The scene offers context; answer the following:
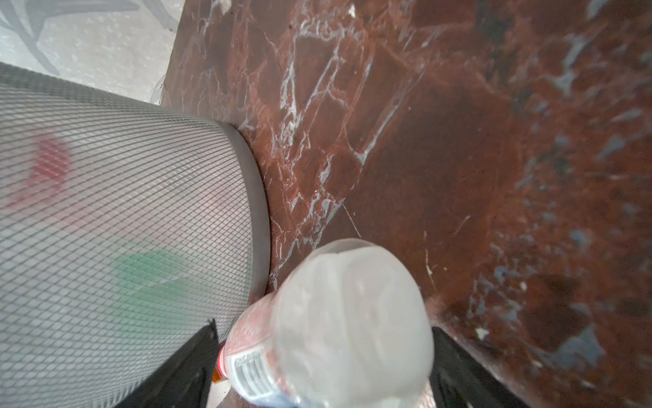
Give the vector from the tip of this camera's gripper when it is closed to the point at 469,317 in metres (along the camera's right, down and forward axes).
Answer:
(0.064, -0.007, 0.000)

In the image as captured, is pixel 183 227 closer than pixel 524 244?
No

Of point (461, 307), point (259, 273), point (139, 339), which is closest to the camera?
point (461, 307)

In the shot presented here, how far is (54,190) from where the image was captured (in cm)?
10.9

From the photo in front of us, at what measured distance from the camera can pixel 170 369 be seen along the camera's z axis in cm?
6.9

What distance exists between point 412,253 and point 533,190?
50 mm

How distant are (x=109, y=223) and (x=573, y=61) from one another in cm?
20.3

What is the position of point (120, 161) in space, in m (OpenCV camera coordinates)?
(-0.112, -0.023, 0.130)

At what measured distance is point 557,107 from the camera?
0.07m

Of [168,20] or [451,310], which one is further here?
[168,20]

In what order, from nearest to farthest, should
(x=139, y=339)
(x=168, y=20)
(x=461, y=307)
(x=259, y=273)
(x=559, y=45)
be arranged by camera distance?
(x=559, y=45) < (x=461, y=307) < (x=139, y=339) < (x=259, y=273) < (x=168, y=20)

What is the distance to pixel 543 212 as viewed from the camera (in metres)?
0.08

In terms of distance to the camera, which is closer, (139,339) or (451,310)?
(451,310)

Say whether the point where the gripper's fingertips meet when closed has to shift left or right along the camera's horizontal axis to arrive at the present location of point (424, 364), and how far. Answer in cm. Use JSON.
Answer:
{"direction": "right", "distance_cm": 3.6}

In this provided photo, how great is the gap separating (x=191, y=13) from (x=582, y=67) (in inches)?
14.42

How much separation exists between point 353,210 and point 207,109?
0.22 meters

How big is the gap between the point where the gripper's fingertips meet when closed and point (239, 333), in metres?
0.05

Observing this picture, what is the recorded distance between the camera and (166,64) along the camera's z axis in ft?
1.25

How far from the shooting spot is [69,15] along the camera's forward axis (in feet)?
0.96

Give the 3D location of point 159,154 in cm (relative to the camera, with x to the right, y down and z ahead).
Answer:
(-10.1, -3.0, 14.6)

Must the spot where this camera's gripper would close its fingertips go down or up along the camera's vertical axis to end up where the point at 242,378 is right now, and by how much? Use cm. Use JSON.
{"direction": "down", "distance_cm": 2.8}

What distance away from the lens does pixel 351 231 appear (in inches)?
5.25

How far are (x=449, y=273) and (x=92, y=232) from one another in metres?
0.17

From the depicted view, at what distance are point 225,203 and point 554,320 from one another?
0.576 feet

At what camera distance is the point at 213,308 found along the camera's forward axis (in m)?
0.17

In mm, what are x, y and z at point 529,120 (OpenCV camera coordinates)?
(73, -28, 79)

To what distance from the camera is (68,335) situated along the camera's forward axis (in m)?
0.11
